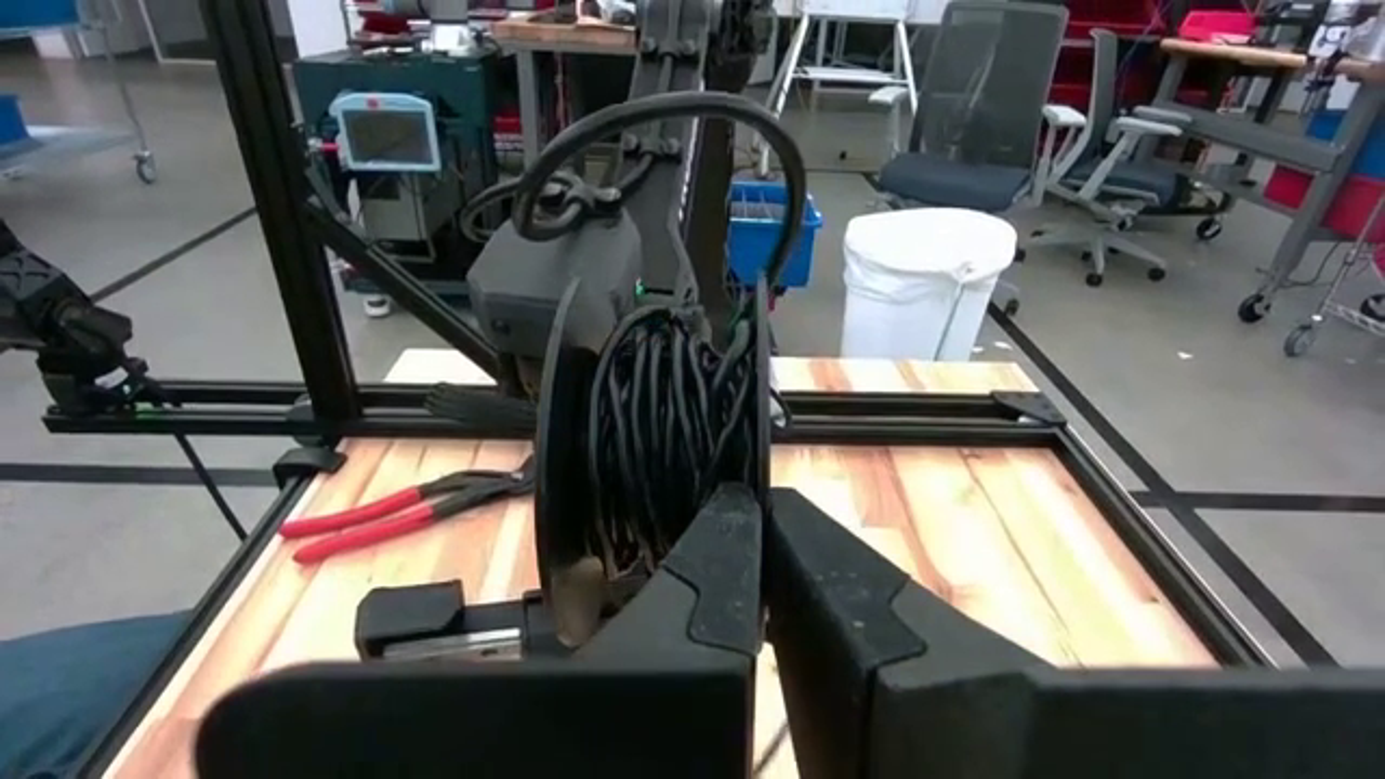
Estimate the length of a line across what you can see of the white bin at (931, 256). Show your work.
Physical size ≈ 38.6 cm
Edges: (846, 282), (995, 285)
Size in the image = √((995 − 846)² + (285 − 282)²) = 149 px
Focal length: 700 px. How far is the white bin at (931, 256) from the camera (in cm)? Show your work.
Distance = focal length × physical size ÷ size in the image = 700 × 38.6 ÷ 149 = 181.3 cm
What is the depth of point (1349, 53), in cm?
253.2
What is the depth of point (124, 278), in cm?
278.6
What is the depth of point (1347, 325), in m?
2.919
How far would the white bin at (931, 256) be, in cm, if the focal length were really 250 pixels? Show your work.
Distance = focal length × physical size ÷ size in the image = 250 × 38.6 ÷ 149 = 64.8 cm
